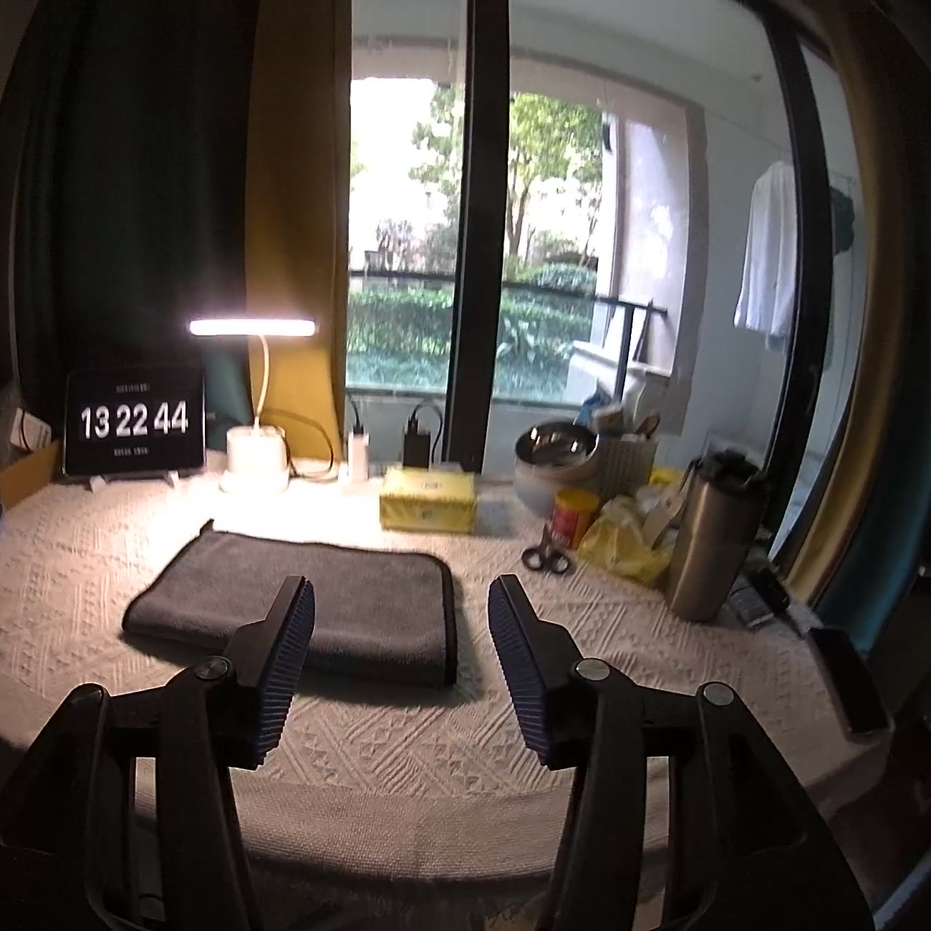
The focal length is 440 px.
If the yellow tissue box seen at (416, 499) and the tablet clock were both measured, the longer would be the tablet clock.
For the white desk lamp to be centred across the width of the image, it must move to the right.
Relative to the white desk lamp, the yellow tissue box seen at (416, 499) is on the right in the image.
